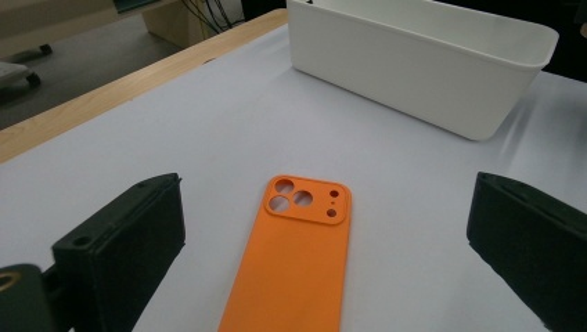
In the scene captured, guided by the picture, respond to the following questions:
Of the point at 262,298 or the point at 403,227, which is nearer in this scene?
the point at 262,298

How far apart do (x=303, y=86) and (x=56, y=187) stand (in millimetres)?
290

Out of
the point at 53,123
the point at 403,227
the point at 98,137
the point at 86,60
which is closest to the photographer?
the point at 403,227

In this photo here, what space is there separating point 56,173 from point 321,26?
317 mm

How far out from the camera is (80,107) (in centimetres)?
39.8

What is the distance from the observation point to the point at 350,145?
0.318 meters

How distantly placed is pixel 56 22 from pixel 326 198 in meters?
1.354

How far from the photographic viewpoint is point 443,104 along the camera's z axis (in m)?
0.310

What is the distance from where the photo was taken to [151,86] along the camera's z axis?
43.1 centimetres

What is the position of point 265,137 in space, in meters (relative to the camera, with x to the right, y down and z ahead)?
(-0.031, -0.031, 0.327)

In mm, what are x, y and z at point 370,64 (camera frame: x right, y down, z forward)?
(85, -113, 333)

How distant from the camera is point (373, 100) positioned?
367mm

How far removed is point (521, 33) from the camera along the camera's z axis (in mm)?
312

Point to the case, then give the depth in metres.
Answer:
(294, 263), 0.219 metres

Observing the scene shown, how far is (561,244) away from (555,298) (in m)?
0.013

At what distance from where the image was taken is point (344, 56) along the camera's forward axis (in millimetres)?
349

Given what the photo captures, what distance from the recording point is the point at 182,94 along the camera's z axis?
0.382 metres
